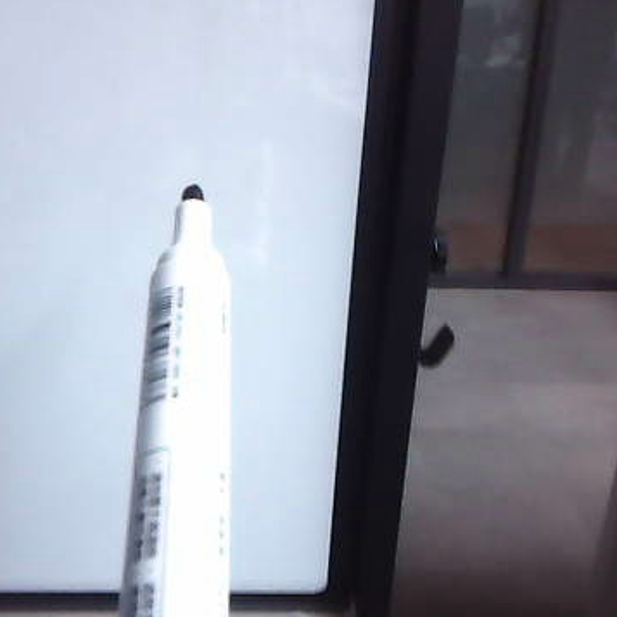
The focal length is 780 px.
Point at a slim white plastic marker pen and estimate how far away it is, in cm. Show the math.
Location: (175, 545)
Endpoints: (131, 488), (229, 498)
Apparent size = √((229 - 131)² + (498 - 488)²) = 99 px
True size ≈ 1.4 cm
Depth = focal length · true size / apparent size = 780 · 1.4 / 99 = 11.0 cm
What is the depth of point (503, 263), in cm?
312.8
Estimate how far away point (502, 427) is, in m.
2.092
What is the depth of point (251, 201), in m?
0.394
